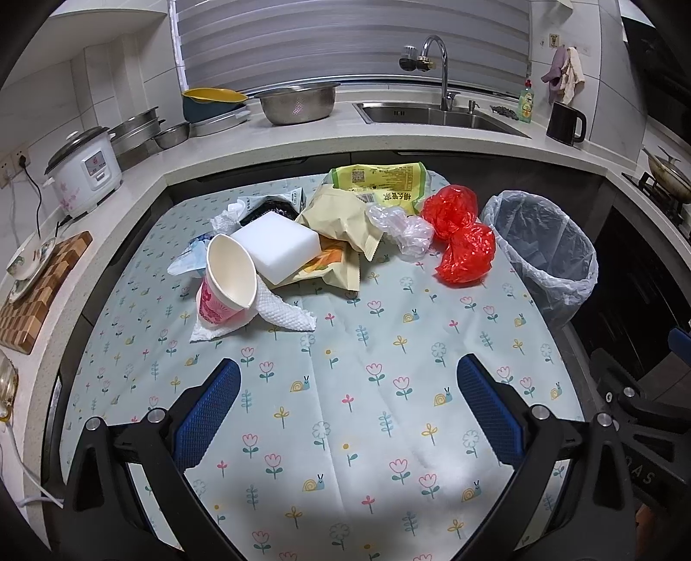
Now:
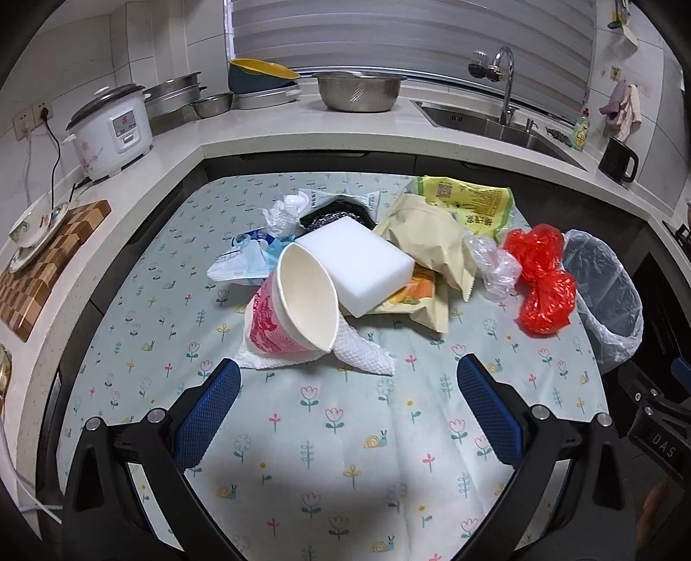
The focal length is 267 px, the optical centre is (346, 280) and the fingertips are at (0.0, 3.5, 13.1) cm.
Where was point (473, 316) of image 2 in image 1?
[389, 276]
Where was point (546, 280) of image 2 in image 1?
[459, 234]
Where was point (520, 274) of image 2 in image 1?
[433, 234]
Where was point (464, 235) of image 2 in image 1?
[366, 207]
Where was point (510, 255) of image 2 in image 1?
[422, 219]
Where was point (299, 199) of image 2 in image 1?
[238, 205]
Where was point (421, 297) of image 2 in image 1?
[330, 262]
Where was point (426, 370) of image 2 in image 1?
[343, 324]
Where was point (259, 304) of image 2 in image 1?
[203, 285]
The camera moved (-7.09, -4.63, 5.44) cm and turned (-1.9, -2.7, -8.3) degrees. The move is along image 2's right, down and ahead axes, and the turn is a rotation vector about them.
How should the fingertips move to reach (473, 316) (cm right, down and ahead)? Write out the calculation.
In image 1: (389, 276)
Lens distortion: too large to triangulate
Estimated depth ≈ 27.1 cm
Right of the camera ≈ 14.1 cm
Down from the camera ≈ 4.0 cm
From the fingertips = (right, down, depth) - fingertips = (14.1, 4.0, 27.1) - (0.0, 3.5, 13.1) = (14.1, 0.5, 14.0) cm
If I closed now, would that point be between the fingertips? no
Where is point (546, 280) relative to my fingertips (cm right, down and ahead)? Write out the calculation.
In image 1: (459, 234)
Lens distortion: too large to triangulate
Estimated depth ≈ 24.6 cm
Right of the camera ≈ 23.4 cm
Down from the camera ≈ 0.0 cm
From the fingertips = (right, down, depth) - fingertips = (23.4, 0.0, 24.6) - (0.0, 3.5, 13.1) = (23.4, -3.5, 11.5) cm
If I closed now, would that point be between the fingertips? no
